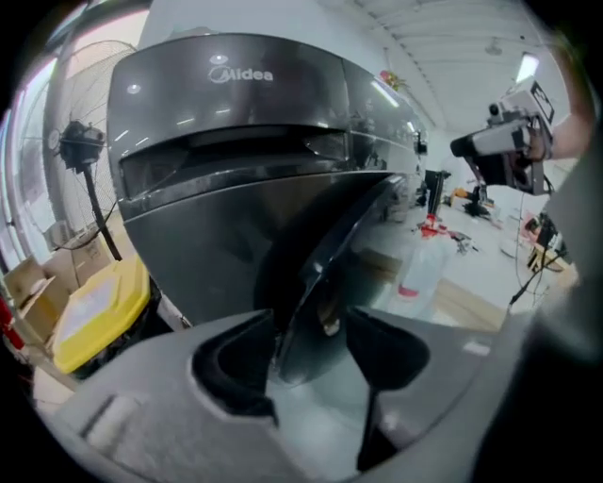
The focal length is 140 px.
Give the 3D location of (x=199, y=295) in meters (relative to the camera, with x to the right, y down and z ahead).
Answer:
(-0.104, 0.054, 0.113)

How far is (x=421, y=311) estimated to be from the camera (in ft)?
1.770

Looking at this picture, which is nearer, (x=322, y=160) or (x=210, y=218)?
(x=210, y=218)

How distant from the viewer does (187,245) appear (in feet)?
0.309

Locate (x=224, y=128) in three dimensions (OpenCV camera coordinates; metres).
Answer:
(-0.058, -0.080, 0.077)

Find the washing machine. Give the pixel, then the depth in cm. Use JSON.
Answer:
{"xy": [203, 204], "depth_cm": 9.1}

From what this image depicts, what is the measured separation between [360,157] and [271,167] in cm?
10.9

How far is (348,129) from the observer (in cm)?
12.5

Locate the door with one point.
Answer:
[333,248]

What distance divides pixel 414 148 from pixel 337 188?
244mm

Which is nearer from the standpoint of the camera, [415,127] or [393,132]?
[393,132]

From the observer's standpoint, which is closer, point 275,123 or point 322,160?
point 275,123

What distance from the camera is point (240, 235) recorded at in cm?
11.5

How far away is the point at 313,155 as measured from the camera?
4.95 inches

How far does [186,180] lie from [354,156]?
0.536 ft

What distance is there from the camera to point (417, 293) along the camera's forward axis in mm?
502

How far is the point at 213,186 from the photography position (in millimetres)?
89

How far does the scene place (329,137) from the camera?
12.0 cm
